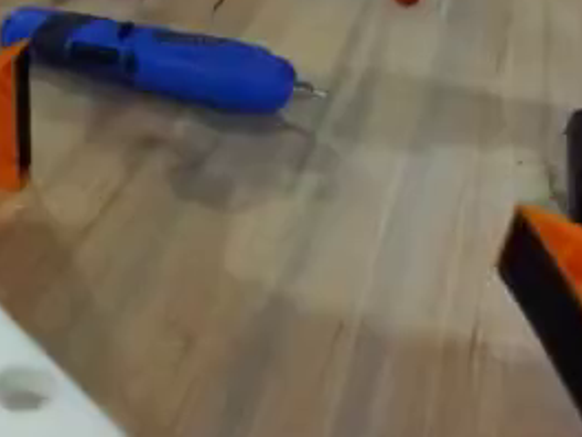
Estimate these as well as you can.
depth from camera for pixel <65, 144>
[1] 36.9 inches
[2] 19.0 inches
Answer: 2
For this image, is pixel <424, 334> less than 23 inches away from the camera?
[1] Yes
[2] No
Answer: 1
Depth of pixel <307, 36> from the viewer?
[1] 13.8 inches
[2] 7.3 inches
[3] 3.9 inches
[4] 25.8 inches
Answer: 4
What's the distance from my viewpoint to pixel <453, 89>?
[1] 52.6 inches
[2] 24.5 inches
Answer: 2
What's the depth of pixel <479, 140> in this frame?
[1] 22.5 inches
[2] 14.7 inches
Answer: 1
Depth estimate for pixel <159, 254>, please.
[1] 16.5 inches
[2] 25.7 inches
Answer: 1
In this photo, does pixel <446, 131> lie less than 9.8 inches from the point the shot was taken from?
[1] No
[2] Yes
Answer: 1
